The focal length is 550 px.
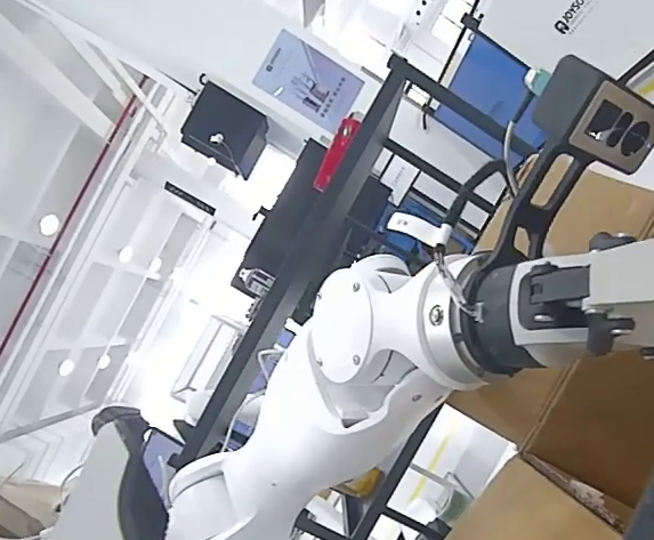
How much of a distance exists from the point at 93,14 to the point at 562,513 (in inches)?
151.72

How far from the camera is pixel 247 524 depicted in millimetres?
442

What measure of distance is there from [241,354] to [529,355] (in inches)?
28.08

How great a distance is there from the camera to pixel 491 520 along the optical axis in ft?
1.16

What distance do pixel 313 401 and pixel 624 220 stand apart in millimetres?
281

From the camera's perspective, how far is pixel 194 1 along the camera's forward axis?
344.6 cm

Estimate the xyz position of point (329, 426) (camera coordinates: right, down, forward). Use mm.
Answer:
(-2, 111, 381)

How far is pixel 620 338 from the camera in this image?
0.776ft

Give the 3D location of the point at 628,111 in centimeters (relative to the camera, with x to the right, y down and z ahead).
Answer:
(14.2, -7.7, 25.9)

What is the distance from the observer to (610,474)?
365mm

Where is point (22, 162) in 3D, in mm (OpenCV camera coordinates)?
(-2395, -799, 4955)

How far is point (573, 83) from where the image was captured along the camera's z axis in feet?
0.86

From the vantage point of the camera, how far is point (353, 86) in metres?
3.32

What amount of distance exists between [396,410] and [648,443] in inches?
7.60

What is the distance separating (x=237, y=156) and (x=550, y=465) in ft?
10.82

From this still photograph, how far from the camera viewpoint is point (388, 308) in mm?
323

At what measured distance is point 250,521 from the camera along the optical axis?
1.447 ft
